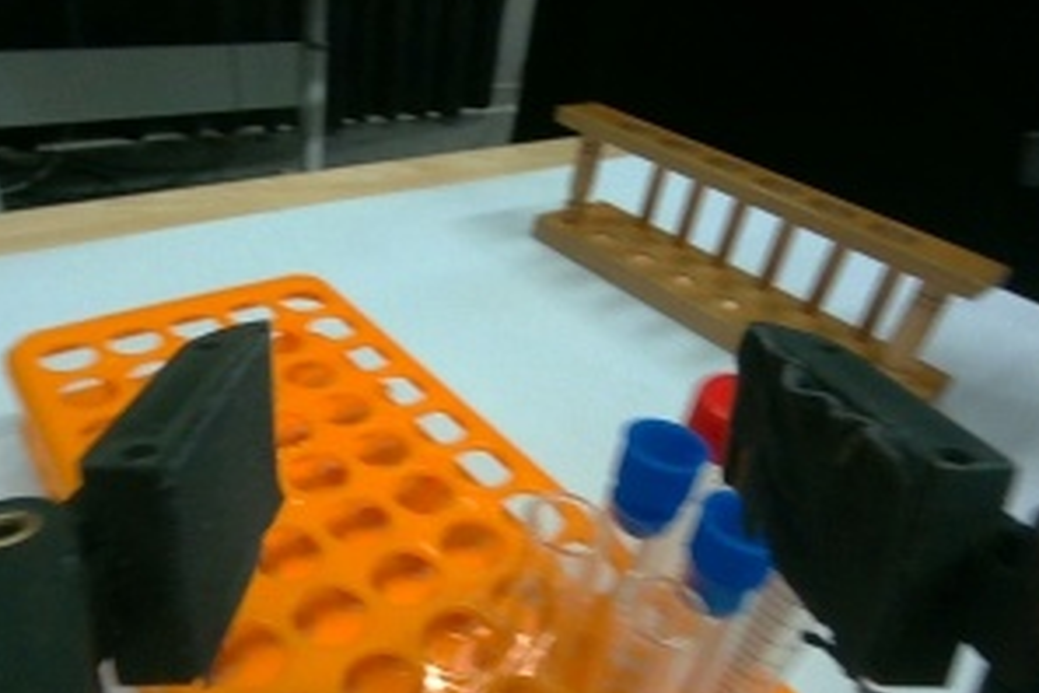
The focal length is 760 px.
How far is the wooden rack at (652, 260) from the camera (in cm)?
42.3
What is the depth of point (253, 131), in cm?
236.5
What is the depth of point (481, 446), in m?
0.244
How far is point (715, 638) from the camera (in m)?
0.145
